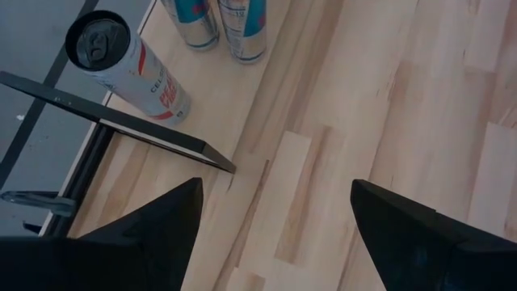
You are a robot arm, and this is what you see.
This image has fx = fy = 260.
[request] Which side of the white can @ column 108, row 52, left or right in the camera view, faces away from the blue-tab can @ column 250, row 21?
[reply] left
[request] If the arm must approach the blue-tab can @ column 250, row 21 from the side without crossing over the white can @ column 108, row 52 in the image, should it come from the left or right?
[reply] right
